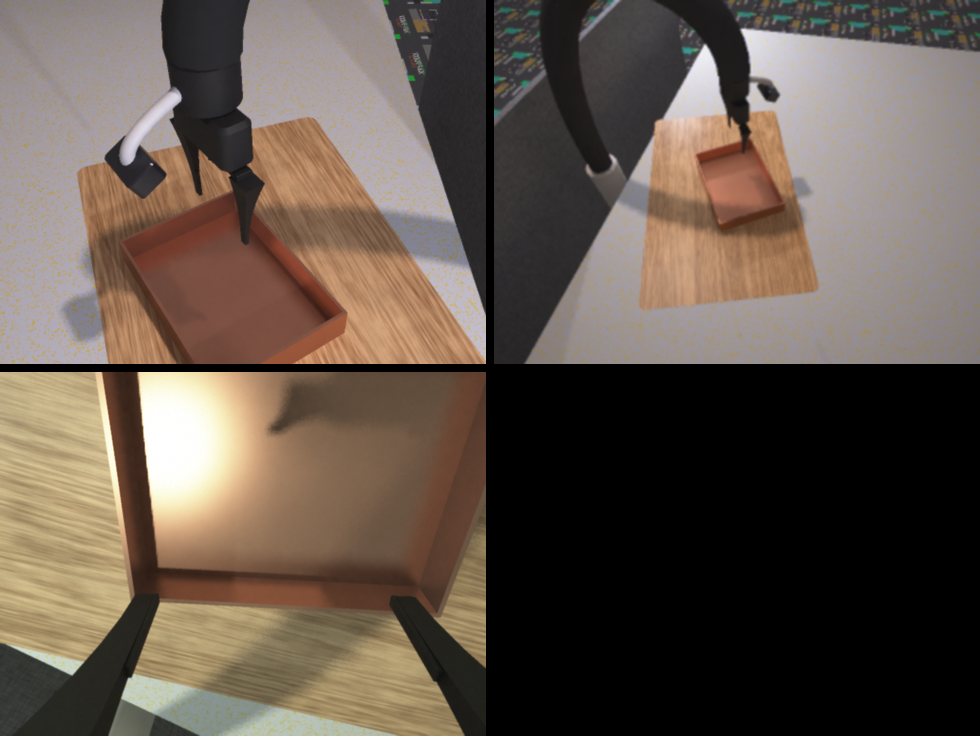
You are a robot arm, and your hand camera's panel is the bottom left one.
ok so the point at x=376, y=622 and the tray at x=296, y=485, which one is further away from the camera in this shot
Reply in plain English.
Of the pair the point at x=376, y=622 and the tray at x=296, y=485, the one farther out is the point at x=376, y=622.

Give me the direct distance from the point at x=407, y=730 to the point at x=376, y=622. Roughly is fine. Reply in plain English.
The estimated distance from the point at x=376, y=622 to the point at x=407, y=730 is 173mm.

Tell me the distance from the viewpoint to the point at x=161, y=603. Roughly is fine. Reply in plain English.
From where the picture was taken, the point at x=161, y=603 is about 341mm away.

